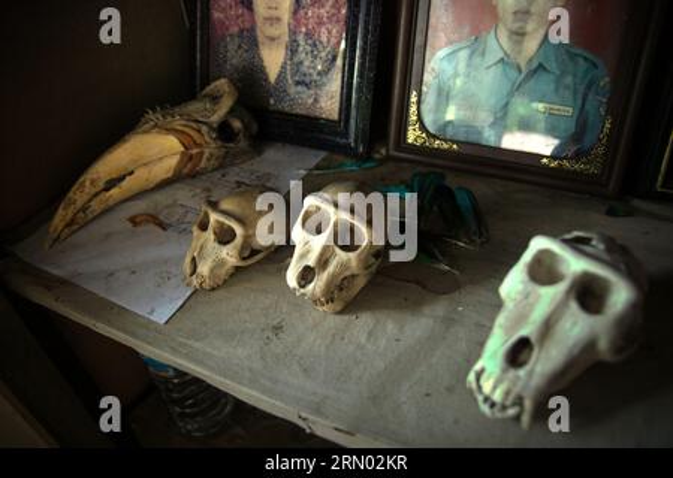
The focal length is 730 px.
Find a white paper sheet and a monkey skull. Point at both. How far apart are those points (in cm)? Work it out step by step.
White paper sheet: at (154, 248), depth ≈ 63.2 cm
Monkey skull: at (332, 250), depth ≈ 55.1 cm
Gap across the image ≈ 15.4 cm
Depth gap = 63.2 − 55.1 = 8.1 cm
Straight-line distance = √(gap across the image² + depth gap²) = √(15.4² + 8.1²) = 17.4 cm
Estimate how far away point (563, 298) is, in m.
0.470
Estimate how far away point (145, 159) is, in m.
0.667
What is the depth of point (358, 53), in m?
0.671
